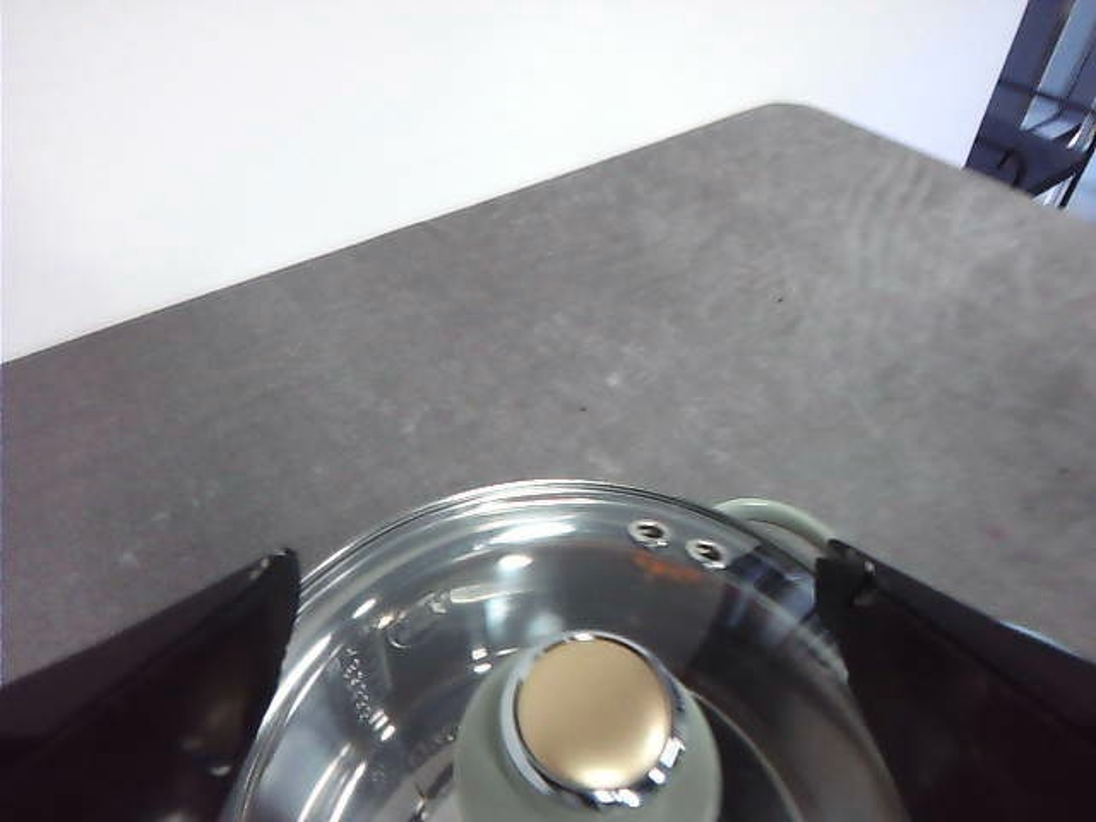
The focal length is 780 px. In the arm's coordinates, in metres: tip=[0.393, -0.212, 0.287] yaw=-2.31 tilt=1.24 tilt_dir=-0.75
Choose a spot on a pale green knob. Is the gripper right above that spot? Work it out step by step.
Pale green knob: at (591, 718)
Where the gripper would land: (556, 799)
Gap right in the image ≈ 0.009 m
Gap up in the image ≈ 0.019 m
Image right, in the arm's axes = (cos(yaw), sin(yaw)) = (cos(-2.31), sin(-2.31)) = (-0.674, -0.739)
Image up, in the arm's axes = (-sin(yaw), cos(yaw)) = (0.739, -0.674)
Move = gap right × image right + gap up × image up = 0.009 × (-0.674, -0.739) + 0.019 × (0.739, -0.674) = (0.008, -0.019) m
Goal = tip + move = (0.393, -0.212) + (0.008, -0.019) = (0.401, -0.231) m
Length of the move = √(0.008² + (-0.019)²) = 0.021 m
Lined up (within 0.02 m)? 0.021 ≥ 0.02, so no
